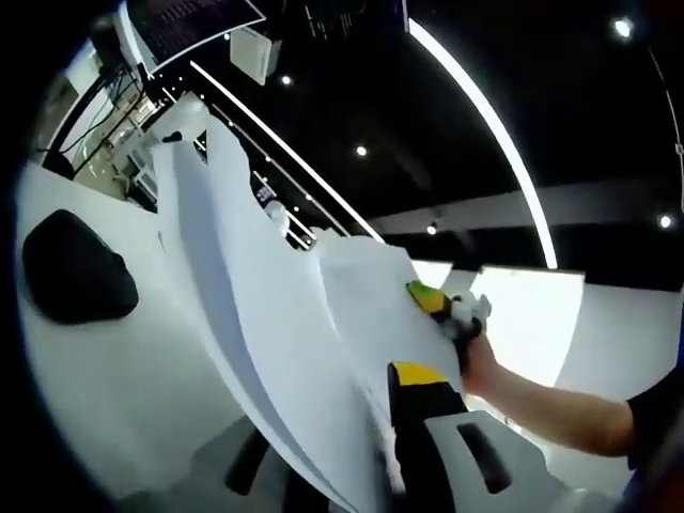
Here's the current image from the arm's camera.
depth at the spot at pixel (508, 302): 2530 mm
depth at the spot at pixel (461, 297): 342 mm
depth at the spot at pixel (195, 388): 92 mm
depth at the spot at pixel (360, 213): 4632 mm
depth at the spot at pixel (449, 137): 2073 mm
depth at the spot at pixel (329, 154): 3554 mm
